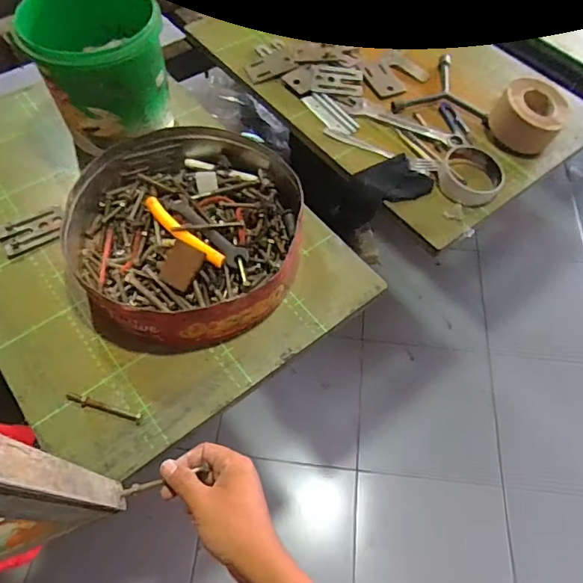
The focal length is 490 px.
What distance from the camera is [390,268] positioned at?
1.684 m

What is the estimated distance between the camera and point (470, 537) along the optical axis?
1.325 metres

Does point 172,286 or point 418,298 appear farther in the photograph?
point 418,298

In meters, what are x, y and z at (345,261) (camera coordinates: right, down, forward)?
(0.066, -0.037, 0.596)

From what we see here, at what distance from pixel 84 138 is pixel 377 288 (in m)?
0.426

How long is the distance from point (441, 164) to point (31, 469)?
58.5cm

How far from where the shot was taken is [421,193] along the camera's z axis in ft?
2.164

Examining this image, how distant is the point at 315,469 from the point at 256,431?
193 millimetres

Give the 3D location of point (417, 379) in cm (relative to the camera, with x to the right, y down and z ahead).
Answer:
(37.9, 26.5, 147.8)

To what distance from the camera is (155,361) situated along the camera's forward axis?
1.732 ft

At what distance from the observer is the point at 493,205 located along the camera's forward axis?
2.162ft

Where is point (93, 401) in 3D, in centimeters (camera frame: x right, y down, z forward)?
(-19.9, 11.0, 49.1)

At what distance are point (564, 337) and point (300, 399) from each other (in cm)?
93.1

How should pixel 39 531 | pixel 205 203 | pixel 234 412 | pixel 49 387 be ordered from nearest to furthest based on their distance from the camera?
pixel 39 531, pixel 49 387, pixel 205 203, pixel 234 412

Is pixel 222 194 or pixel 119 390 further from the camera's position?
pixel 222 194

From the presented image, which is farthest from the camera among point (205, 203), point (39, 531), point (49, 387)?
point (205, 203)

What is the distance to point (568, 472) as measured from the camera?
156.1 cm

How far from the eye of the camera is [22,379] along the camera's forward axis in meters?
0.513

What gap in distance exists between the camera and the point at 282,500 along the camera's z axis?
135.7 cm

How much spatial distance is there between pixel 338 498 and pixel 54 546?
2.386ft

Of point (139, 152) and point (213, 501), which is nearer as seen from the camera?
point (213, 501)

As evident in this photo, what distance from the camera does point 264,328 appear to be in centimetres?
54.6

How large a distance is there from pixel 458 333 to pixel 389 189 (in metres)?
0.992
